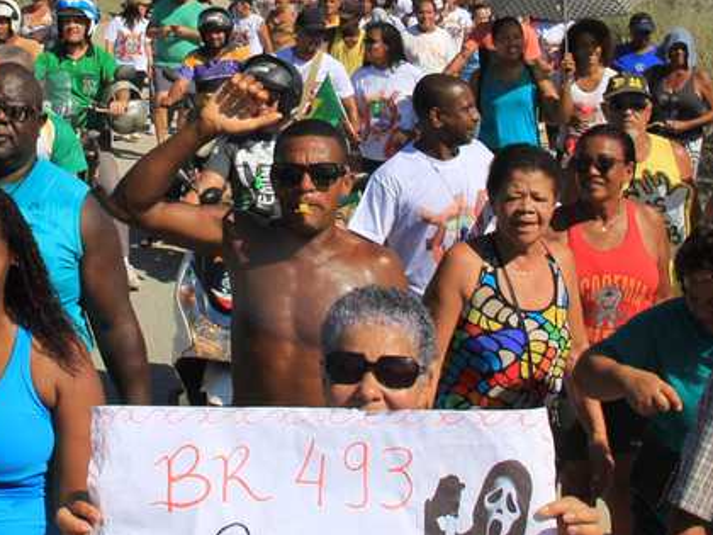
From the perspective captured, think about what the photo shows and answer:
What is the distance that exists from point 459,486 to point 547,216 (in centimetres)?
191

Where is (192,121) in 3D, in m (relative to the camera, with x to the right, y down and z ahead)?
(-0.50, -0.44, 4.53)

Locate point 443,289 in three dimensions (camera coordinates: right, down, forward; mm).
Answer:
(280, 71, 4813)

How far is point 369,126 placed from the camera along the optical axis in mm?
10187

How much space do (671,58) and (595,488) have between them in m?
6.48

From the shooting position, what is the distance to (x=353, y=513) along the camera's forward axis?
3095 millimetres

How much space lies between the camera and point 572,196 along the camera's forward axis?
5897 mm

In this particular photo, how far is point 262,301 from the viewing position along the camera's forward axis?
428cm

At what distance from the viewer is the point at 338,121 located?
9029 millimetres

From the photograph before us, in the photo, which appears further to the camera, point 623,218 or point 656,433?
point 623,218

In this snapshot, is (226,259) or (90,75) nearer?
(226,259)

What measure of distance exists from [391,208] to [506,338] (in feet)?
4.45

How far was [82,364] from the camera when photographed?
3558mm

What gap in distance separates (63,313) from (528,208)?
67.4 inches

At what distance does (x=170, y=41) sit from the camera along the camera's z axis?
14.8 meters

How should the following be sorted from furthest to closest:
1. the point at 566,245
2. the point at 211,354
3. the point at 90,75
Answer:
the point at 90,75
the point at 211,354
the point at 566,245

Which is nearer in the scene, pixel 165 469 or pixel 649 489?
pixel 165 469

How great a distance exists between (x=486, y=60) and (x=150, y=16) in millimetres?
8322

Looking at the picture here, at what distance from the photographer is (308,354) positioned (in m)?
4.19

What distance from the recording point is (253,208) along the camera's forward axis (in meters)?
7.01

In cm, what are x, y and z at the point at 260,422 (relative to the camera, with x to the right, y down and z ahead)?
(-20, 32, 311)

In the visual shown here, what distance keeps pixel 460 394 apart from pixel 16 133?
164cm

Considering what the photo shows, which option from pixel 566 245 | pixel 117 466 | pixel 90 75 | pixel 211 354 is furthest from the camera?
pixel 90 75
